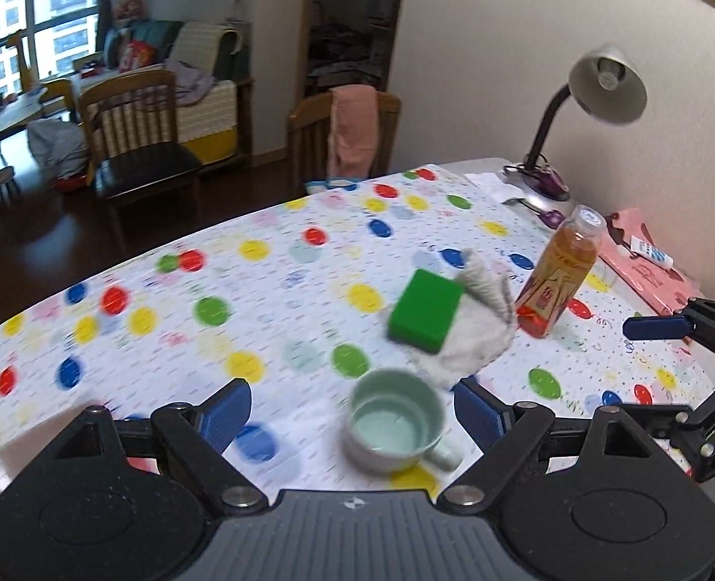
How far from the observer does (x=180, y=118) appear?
151.5 cm

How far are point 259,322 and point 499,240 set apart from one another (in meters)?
0.434

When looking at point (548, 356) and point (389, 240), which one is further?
point (389, 240)

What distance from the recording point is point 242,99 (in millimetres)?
1766

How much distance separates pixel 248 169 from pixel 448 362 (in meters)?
1.982

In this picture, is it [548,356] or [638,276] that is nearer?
[548,356]

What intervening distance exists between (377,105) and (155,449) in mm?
1230

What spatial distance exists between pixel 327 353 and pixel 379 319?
0.084m

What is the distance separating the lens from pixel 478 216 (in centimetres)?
68.6

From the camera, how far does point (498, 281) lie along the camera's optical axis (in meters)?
0.512

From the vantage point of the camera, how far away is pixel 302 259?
21.19 inches

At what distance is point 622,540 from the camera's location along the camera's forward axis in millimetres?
37

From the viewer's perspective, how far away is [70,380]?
346mm

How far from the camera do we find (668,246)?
0.715m

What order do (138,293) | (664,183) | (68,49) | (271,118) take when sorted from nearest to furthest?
(138,293)
(664,183)
(271,118)
(68,49)

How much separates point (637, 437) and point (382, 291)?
0.446m

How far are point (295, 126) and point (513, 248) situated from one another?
667mm

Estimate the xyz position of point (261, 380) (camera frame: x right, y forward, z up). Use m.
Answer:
(-0.103, 0.394, -0.097)

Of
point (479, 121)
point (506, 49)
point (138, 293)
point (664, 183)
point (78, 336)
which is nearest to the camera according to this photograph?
point (78, 336)

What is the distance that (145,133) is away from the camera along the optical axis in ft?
4.669

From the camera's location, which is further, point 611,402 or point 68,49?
point 68,49

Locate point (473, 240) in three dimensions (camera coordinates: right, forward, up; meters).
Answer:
(0.197, 0.627, 0.086)

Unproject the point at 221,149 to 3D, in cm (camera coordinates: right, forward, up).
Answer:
(-70.3, 179.9, 73.4)
